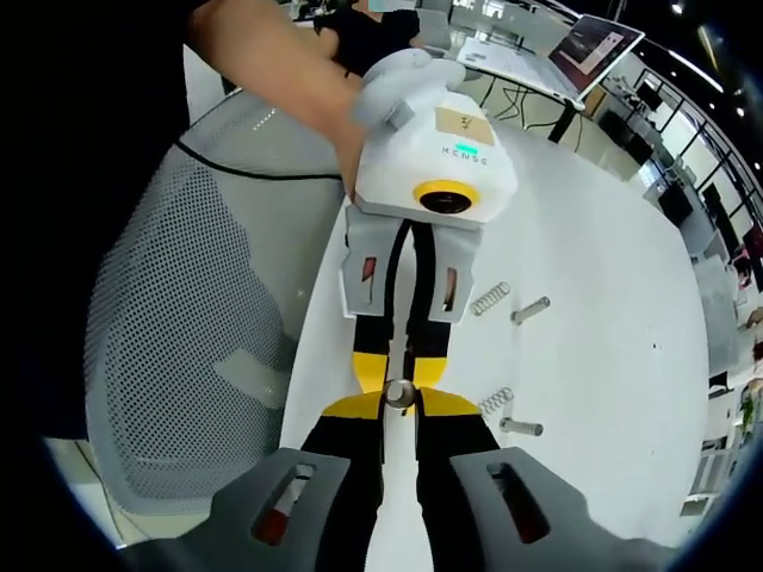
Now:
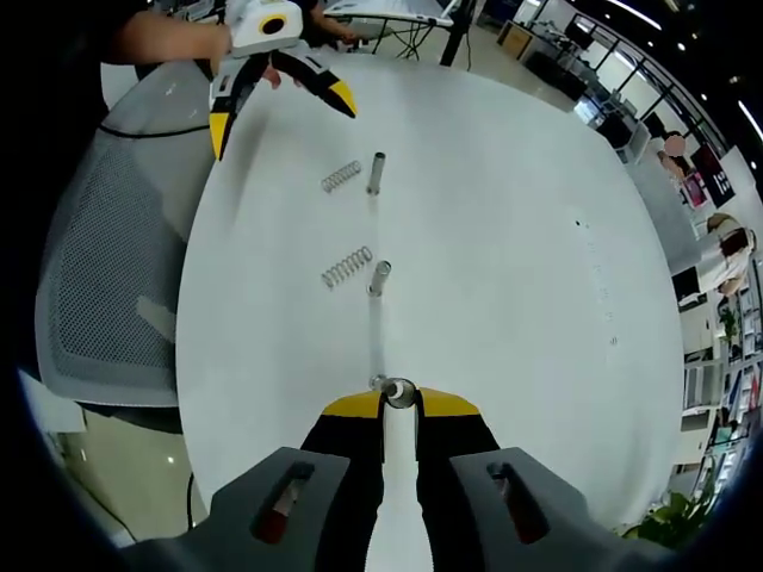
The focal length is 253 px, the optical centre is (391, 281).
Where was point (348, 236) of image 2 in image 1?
[493, 370]
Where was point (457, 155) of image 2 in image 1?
[581, 275]
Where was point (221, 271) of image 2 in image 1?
[351, 386]
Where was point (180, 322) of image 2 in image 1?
[290, 429]
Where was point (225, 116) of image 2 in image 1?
moved
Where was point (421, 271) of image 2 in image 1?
[544, 407]
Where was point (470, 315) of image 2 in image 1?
[567, 444]
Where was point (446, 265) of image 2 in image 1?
[562, 401]
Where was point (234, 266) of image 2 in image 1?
hidden
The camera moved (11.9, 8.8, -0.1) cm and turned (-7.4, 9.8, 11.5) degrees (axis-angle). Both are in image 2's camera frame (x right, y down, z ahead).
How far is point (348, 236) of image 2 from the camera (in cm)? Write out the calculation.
Same point in image 1: (493, 370)
Lens distortion: too large to triangulate
Depth by eye ≈ 25.7 cm
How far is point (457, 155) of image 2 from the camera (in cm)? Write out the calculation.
Same point in image 1: (581, 275)
Lens distortion: too large to triangulate
Depth by eye ≈ 33.7 cm
